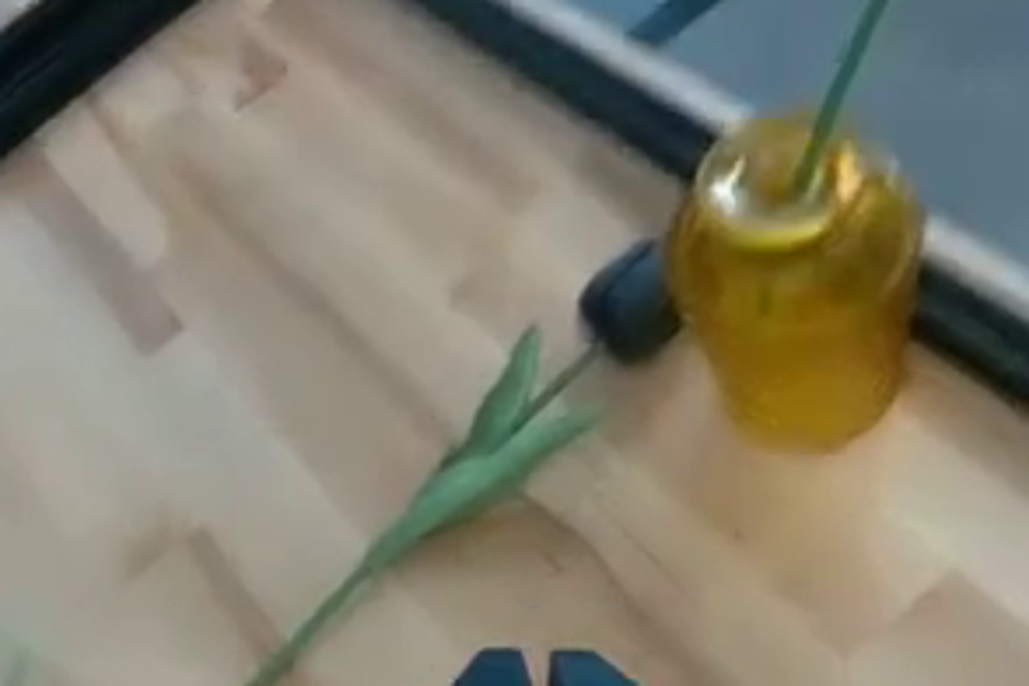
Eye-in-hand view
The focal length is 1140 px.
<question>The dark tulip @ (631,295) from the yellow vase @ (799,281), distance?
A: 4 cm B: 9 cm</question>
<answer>B</answer>
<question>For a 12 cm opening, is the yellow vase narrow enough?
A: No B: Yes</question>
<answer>B</answer>
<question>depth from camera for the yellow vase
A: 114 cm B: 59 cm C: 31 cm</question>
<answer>C</answer>
